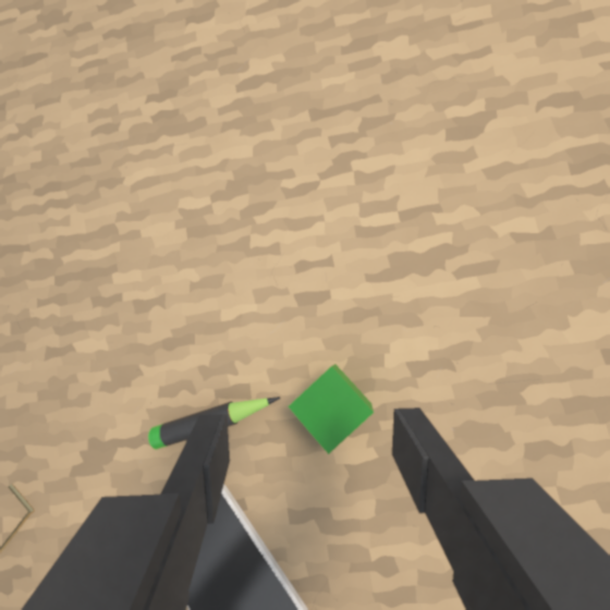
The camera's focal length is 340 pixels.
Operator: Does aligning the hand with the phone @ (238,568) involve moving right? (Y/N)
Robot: N
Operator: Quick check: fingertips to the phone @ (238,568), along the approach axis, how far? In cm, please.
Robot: About 7.8 cm along the axis.
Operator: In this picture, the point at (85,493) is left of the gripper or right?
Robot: Left, no doubt.
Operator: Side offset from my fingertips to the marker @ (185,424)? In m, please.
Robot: About 0.086 m to the left.
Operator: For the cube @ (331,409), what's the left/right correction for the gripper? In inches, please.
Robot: 0.7 in to the right.
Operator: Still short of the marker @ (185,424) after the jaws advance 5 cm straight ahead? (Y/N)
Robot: Y
